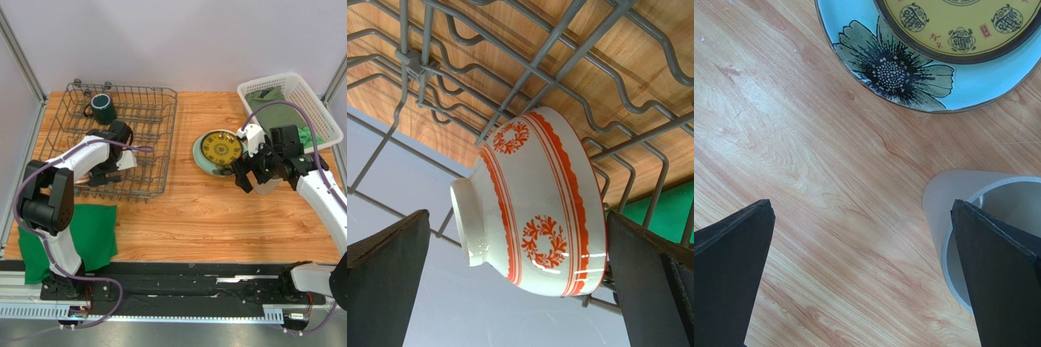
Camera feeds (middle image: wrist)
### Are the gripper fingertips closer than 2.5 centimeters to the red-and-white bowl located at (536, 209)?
Yes

